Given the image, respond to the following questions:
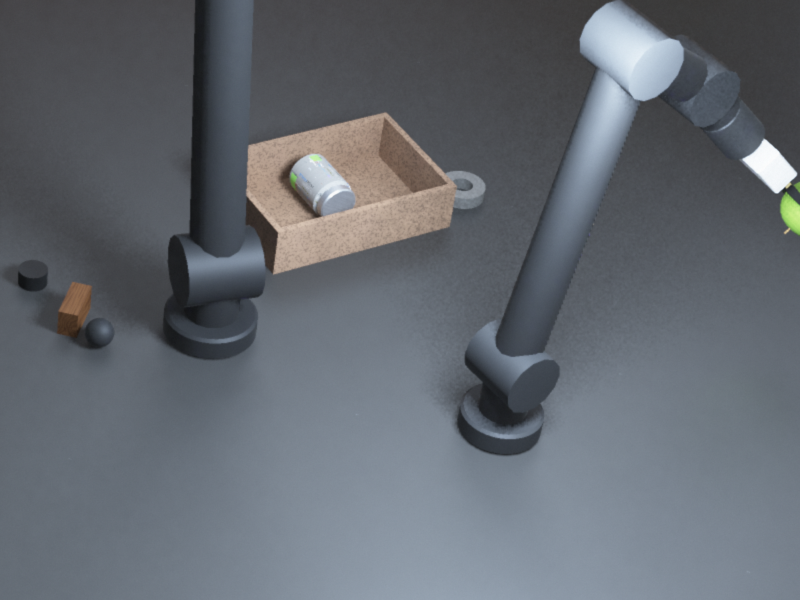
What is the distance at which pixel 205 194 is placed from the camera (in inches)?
123.18

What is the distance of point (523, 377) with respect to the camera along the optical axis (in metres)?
3.089

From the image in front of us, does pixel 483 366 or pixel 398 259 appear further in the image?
pixel 398 259

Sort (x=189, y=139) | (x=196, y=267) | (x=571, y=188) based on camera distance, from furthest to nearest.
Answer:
(x=189, y=139) → (x=196, y=267) → (x=571, y=188)

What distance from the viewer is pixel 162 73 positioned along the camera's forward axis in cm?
376.0

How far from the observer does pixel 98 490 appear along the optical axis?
3017mm

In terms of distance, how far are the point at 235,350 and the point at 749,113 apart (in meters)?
0.760

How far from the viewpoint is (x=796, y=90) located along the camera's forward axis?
396.7 cm

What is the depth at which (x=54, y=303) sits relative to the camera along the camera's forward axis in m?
3.290

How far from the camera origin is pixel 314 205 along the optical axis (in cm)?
349.0

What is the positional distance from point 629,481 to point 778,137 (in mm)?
903

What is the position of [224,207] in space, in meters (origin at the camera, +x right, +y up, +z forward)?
(-0.230, 0.121, 3.137)

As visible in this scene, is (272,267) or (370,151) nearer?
(272,267)

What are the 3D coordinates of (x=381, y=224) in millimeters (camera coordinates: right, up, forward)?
(-27, 109, 3463)

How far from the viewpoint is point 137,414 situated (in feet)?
10.292

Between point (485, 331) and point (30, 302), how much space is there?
638 mm

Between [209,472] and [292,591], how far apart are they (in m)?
0.227
